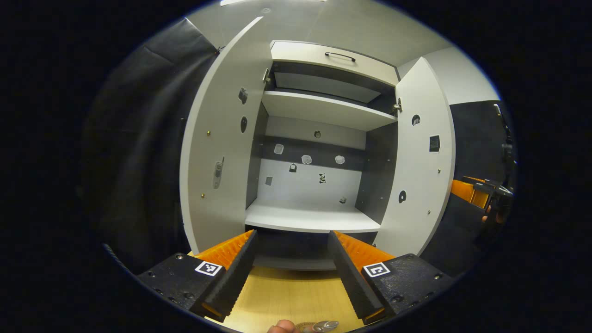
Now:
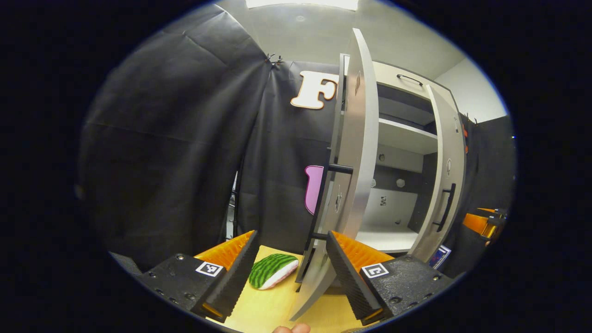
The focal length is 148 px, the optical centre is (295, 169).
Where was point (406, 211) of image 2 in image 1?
[351, 189]
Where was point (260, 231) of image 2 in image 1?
hidden
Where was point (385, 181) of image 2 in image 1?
[323, 158]
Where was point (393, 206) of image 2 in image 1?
[334, 184]
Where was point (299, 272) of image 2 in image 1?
hidden
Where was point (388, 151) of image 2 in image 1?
[324, 128]
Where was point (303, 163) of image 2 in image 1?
hidden
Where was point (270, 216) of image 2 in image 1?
hidden
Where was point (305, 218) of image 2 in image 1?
hidden
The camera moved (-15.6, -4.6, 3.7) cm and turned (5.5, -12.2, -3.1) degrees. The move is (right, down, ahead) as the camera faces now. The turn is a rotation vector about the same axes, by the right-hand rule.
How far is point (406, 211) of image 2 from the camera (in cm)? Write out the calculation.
In image 1: (351, 189)
Lens distortion: too large to triangulate
Depth ≈ 56.0 cm
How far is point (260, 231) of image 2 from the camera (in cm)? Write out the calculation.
In image 1: hidden, so can't triangulate
Depth ≈ 78.1 cm
